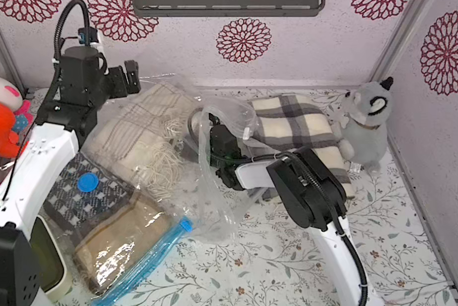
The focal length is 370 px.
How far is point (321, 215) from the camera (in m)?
0.64
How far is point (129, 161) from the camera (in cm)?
100.1
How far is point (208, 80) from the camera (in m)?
1.26
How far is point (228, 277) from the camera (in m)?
0.85
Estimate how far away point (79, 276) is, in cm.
82.9
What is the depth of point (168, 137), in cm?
105.3
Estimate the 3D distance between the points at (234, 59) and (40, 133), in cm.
78.5
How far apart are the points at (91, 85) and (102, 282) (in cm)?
44.3
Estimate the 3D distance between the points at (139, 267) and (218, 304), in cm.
19.1
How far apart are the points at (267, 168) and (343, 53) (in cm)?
68.2
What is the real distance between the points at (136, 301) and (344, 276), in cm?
44.2
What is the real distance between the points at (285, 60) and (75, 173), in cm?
74.1
